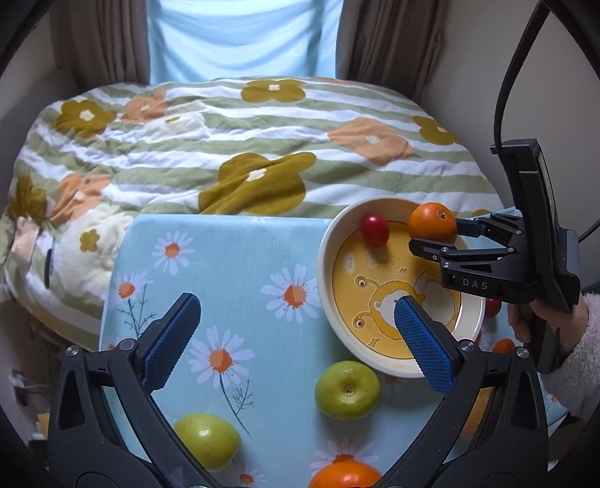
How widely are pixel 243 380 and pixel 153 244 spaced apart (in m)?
0.181

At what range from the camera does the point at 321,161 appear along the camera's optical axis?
573 mm

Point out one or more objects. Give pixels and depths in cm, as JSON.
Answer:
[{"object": "daisy cloth", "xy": [233, 263], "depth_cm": 23.4}]

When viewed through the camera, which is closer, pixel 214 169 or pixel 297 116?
pixel 214 169

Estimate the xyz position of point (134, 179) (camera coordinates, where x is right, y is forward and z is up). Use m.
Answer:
(-0.486, 0.547, 0.148)

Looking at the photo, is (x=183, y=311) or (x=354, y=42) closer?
(x=183, y=311)

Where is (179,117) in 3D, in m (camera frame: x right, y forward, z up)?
(-0.444, 0.702, 0.416)

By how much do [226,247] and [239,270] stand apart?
1.28 inches

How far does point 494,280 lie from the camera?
0.115m

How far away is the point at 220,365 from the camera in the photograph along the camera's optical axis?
6.88 inches

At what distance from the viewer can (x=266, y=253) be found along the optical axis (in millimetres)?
245

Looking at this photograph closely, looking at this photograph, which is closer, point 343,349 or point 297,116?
point 343,349

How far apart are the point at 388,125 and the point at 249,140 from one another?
20.47 inches

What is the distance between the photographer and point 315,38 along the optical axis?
3.293 feet

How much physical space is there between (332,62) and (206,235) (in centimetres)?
140.4

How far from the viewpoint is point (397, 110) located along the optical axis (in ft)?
2.873

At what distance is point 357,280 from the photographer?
0.226m

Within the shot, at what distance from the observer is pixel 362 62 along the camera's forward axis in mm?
1039
